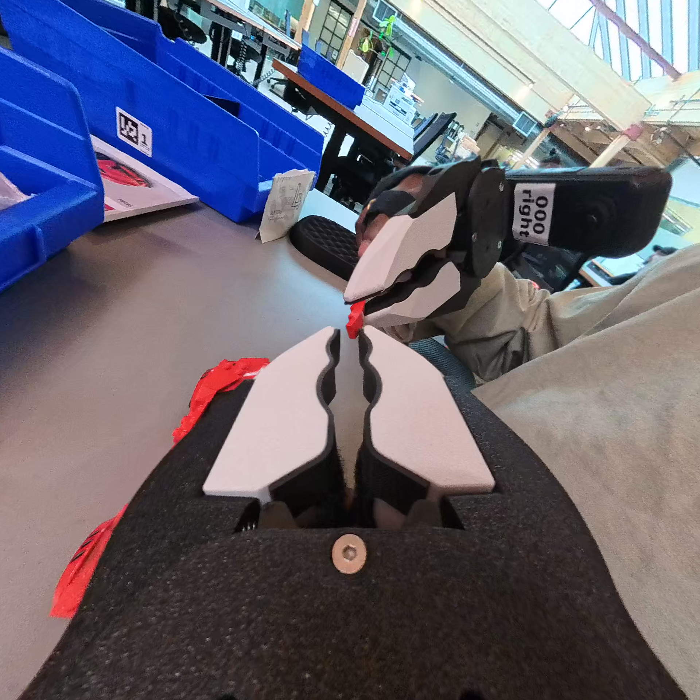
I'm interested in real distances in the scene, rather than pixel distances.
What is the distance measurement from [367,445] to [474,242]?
0.174m

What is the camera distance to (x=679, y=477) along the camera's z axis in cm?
15.5

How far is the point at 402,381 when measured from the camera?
0.309 ft

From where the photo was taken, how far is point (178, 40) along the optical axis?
1.386 ft

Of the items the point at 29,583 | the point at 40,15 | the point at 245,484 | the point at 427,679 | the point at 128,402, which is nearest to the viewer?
the point at 427,679

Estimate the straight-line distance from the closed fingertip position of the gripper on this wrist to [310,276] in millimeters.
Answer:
232

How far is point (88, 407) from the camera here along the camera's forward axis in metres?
0.157

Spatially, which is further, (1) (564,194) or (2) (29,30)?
(2) (29,30)

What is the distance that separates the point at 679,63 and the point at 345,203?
231.23 inches

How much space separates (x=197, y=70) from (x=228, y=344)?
47.8 centimetres

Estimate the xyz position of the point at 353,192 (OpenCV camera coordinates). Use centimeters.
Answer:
(2.1, -108.1, 201.3)

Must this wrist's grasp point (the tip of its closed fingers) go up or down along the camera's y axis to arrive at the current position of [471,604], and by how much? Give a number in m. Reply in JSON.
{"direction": "down", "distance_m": 0.047}

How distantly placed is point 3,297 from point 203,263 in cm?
13.4

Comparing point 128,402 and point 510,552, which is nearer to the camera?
point 510,552

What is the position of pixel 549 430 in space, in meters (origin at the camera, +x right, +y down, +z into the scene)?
(0.145, 0.058, 0.214)

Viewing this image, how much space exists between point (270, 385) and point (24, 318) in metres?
0.184

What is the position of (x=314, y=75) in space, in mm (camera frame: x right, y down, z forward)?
(-166, -1273, 1361)

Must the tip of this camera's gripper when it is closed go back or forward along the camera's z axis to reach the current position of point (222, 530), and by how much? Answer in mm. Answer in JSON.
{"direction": "back", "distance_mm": 87}

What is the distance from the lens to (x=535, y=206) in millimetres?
193

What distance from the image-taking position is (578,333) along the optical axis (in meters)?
0.304

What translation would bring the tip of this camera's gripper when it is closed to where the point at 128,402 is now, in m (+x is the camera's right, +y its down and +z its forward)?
(-0.126, 0.039, 0.024)

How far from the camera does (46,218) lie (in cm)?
16.2

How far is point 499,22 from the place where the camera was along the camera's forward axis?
4472 millimetres

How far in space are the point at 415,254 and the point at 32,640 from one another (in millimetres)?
223

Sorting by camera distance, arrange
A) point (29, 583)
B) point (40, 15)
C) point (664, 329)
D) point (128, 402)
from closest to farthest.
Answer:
1. point (29, 583)
2. point (128, 402)
3. point (664, 329)
4. point (40, 15)

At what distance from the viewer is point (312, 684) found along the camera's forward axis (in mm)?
38

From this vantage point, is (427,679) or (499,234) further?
(499,234)
